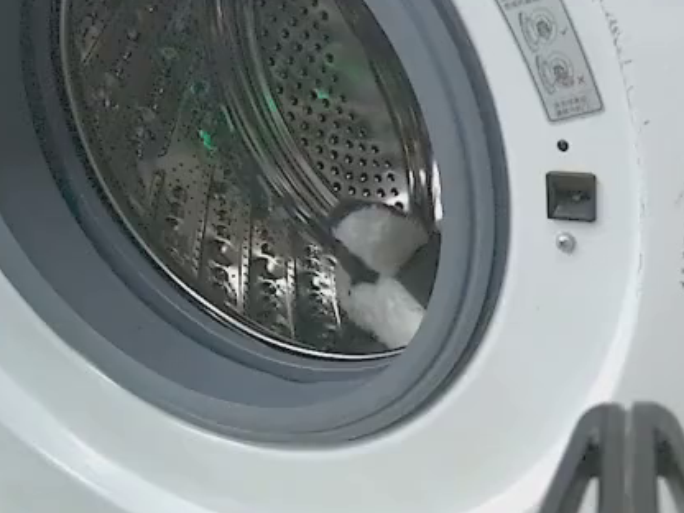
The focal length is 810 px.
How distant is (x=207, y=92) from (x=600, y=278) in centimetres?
34.3

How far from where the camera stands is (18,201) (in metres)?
0.559

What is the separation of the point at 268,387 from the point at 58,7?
0.253 metres

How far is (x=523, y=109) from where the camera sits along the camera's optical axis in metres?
0.349

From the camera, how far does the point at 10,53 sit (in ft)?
1.826

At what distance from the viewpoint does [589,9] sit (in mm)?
317

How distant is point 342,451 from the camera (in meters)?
0.488

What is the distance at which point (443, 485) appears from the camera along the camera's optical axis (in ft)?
1.490

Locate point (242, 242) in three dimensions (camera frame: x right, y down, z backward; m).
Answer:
(-0.067, -0.008, -0.635)

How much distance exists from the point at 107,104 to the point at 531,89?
34.3 cm

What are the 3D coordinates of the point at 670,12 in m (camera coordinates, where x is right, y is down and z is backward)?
(0.115, -0.090, -0.285)

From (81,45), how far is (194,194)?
0.361 ft

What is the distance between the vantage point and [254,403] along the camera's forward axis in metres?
0.519

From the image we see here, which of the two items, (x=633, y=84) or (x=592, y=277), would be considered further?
(x=592, y=277)

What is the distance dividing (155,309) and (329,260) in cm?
13.6

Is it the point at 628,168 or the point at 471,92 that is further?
the point at 471,92

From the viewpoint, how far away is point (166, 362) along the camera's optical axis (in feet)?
1.829

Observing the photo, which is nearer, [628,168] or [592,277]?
[628,168]

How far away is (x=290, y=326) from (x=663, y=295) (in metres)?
0.354

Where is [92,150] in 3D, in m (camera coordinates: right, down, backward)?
(-0.153, -0.065, -0.612)

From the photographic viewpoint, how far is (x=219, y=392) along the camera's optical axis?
53.5 centimetres
